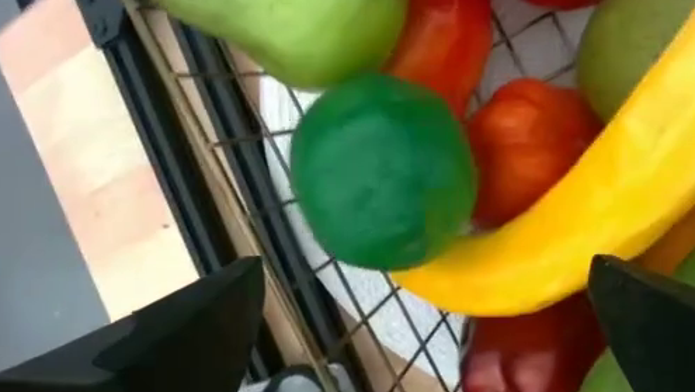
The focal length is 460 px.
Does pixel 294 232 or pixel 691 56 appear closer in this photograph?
pixel 691 56

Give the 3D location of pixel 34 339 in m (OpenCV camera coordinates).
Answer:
(-1.098, 0.505, 1.676)

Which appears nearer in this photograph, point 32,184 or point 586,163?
point 586,163

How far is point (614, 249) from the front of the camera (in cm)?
12.7

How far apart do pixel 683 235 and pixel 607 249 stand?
0.090 feet

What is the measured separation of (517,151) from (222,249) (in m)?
0.20

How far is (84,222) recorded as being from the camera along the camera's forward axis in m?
0.36

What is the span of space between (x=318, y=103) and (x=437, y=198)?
2.16 inches

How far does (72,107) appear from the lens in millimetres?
341

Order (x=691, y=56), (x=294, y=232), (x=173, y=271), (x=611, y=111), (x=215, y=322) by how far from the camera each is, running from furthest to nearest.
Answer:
(x=173, y=271) > (x=294, y=232) > (x=611, y=111) > (x=691, y=56) > (x=215, y=322)

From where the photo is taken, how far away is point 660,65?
0.388 feet

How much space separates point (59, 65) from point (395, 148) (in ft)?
1.00

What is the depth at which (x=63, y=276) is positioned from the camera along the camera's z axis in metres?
1.58

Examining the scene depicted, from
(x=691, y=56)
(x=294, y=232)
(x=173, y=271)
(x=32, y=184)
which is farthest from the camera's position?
(x=32, y=184)

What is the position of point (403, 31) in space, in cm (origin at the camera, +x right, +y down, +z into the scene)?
(2.3, -6.7, 18.4)

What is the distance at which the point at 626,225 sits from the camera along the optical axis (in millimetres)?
122

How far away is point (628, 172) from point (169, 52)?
276 mm

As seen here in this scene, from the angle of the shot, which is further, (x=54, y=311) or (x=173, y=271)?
(x=54, y=311)

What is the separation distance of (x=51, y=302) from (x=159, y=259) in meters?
1.58

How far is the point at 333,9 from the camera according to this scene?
5.74 inches

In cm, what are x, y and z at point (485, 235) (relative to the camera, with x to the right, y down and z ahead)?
(5.0, 1.4, 16.1)

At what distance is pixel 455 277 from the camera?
0.544 ft

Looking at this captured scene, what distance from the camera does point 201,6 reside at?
156 mm
